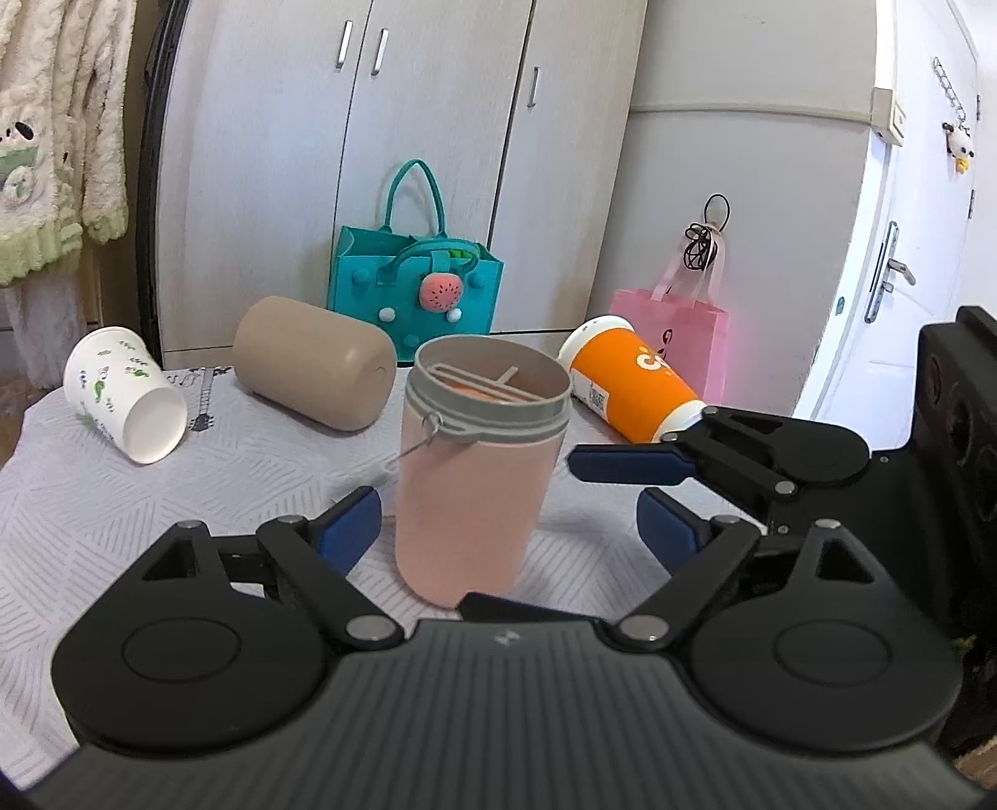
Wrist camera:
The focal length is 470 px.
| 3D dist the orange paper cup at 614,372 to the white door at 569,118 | 85.8 centimetres |
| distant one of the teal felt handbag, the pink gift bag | the pink gift bag |
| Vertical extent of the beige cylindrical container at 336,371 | 7.0 centimetres |
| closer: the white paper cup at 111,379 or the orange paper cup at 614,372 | the white paper cup |
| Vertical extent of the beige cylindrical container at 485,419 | 11.3 centimetres |
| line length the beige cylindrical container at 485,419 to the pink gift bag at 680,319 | 86.4 centimetres |
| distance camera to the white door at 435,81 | 77.2 centimetres |
